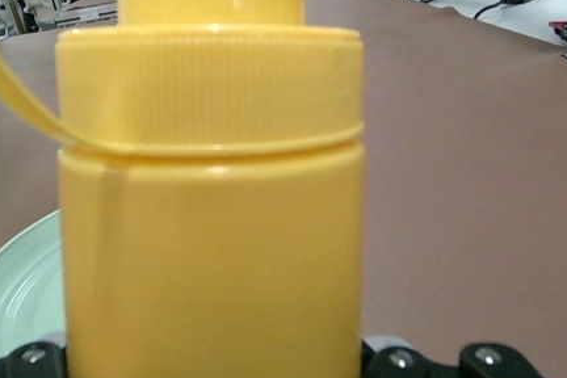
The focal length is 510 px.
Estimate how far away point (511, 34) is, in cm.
73.7
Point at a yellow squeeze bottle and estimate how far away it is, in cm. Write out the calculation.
Pixel: (214, 236)
Edges: (90, 133), (361, 129)
Size in pixels = √((361 - 90)² + (133 - 129)²) = 271 px
Physical size ≈ 4.6 cm
Depth = focal length × physical size / size in pixels = 510 × 4.6 / 271 = 8.7 cm
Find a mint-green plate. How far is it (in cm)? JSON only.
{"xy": [12, 301], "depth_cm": 30.4}
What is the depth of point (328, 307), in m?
0.090
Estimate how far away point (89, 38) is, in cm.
8.1
